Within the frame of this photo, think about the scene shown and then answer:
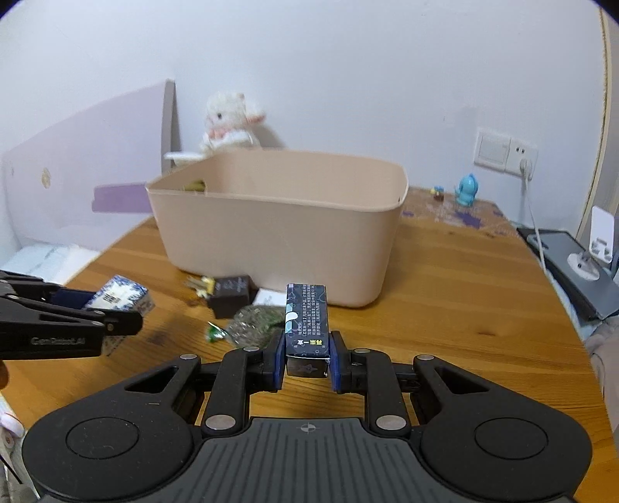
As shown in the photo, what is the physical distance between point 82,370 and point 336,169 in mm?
421

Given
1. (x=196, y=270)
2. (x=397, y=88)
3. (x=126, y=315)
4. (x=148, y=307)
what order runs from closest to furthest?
1. (x=126, y=315)
2. (x=148, y=307)
3. (x=196, y=270)
4. (x=397, y=88)

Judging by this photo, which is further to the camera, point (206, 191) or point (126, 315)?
point (206, 191)

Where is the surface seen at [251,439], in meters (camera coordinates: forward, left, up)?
(0.052, 0.012, -0.035)

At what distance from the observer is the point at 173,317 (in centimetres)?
29.4

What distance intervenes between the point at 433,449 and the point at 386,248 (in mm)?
224

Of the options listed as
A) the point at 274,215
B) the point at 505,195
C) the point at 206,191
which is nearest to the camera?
the point at 274,215

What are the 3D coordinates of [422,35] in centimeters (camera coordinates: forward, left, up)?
(44.1, -25.1, 52.3)

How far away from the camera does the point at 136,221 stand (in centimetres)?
77.7

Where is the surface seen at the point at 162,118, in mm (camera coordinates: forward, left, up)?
(630, 396, 412)

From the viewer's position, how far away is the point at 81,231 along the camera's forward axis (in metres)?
0.873

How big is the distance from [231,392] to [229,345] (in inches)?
8.14

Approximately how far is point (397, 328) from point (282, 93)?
602 mm

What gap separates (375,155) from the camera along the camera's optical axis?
641 millimetres

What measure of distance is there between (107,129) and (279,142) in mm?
577

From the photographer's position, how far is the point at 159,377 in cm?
7.6

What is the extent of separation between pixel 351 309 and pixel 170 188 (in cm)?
28.3

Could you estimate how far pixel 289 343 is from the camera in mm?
133

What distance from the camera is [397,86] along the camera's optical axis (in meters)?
0.532

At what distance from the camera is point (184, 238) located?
1.011ft

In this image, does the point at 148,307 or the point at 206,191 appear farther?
the point at 206,191

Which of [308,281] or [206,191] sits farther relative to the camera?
[206,191]

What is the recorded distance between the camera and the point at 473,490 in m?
0.033
